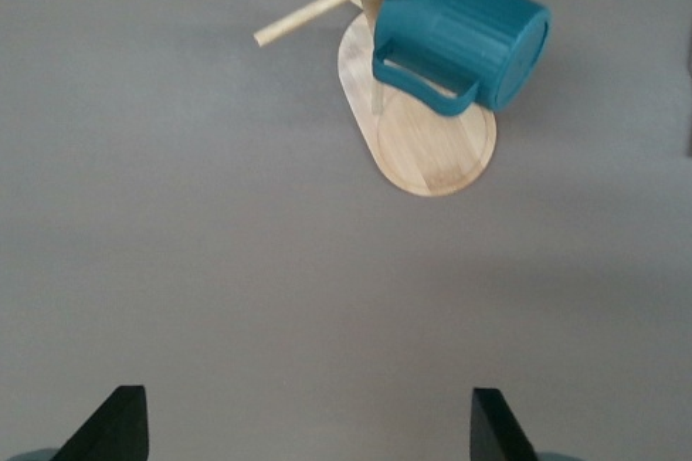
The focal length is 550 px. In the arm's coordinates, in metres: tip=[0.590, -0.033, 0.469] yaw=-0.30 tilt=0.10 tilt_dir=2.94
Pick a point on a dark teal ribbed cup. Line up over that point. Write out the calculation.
Dark teal ribbed cup: pixel (454, 30)
Going straight down, the gripper lands at: (376, 226)
Offset right in the image: about 0.064 m
Offset up in the image: about 0.159 m
Image right, in the arm's axes = (cos(yaw), sin(yaw)) = (cos(-0.30), sin(-0.30)) = (0.955, -0.296)
Image up, in the arm's axes = (-sin(yaw), cos(yaw)) = (0.296, 0.955)
Move = offset right * image right + offset up * image up = 0.064 * (0.955, -0.296) + 0.159 * (0.296, 0.955) = (0.108, 0.133) m
New position = tip + move = (0.590, -0.033) + (0.108, 0.133) = (0.698, 0.100) m
Length of the move = sqrt(0.108^2 + 0.133^2) = 0.171 m
Already lined up (within 0.02 m)? 0.171 >= 0.02, so no
